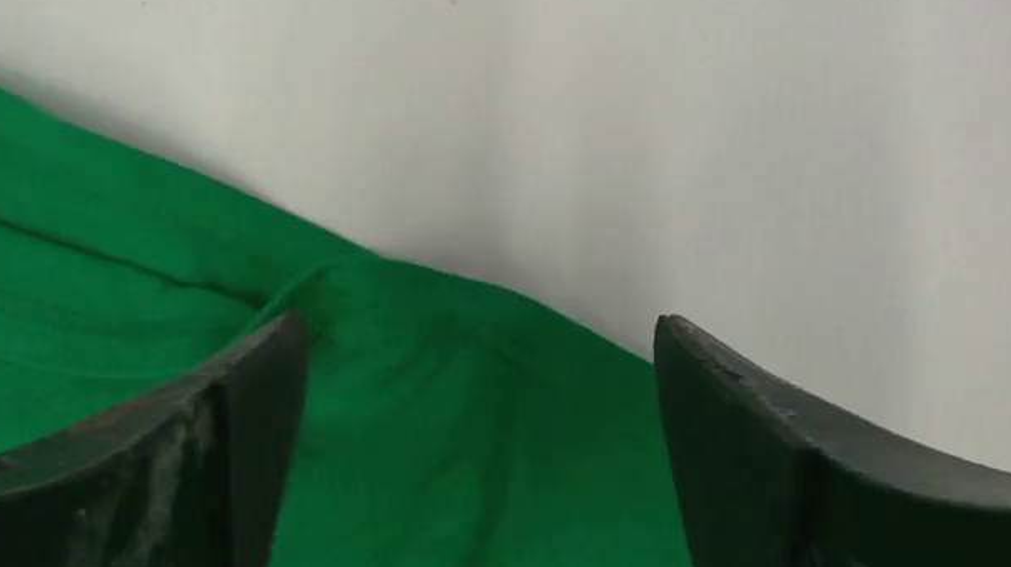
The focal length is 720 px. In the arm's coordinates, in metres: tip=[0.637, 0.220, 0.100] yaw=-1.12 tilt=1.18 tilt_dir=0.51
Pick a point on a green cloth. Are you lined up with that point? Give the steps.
Green cloth: pixel (29, 269)
Where the gripper would land, going straight down: (514, 368)
Error right in the picture ≈ -0.158 m
Error up in the picture ≈ 0.034 m
Picture right, in the arm's axes = (cos(yaw), sin(yaw)) = (cos(-1.12), sin(-1.12)) = (0.436, -0.900)
Picture up, in the arm's axes = (-sin(yaw), cos(yaw)) = (0.900, 0.436)
Move = error right × picture right + error up × picture up = -0.158 × (0.436, -0.900) + 0.034 × (0.900, 0.436) = (-0.038, 0.157) m
Goal = tip + move = (0.637, 0.220) + (-0.038, 0.157) = (0.599, 0.377) m
Length of the move = √((-0.038)² + 0.157²) = 0.162 m
Lined up (within 0.02 m)? 0.162 ≥ 0.02, so no
